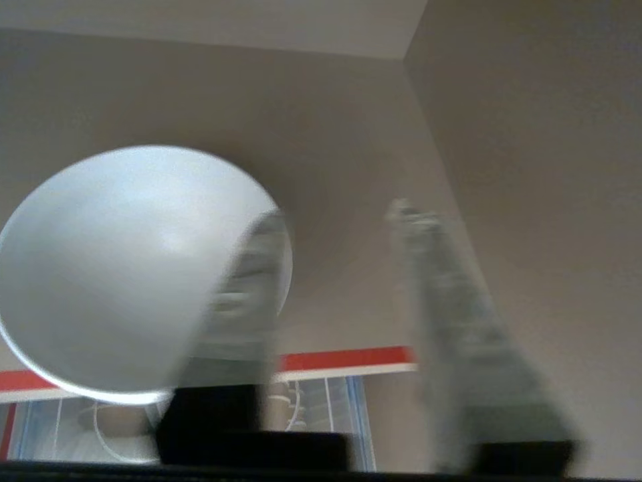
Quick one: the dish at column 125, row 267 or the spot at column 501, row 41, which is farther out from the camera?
The spot at column 501, row 41, it's more distant.
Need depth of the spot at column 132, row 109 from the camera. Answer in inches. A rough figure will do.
The depth is 12 inches.
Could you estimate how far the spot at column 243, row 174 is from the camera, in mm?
Close to 204 millimeters.
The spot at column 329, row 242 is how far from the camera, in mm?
271 millimeters or so.
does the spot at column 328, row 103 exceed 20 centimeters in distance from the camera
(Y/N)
Y
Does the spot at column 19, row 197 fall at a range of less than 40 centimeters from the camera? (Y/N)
Y
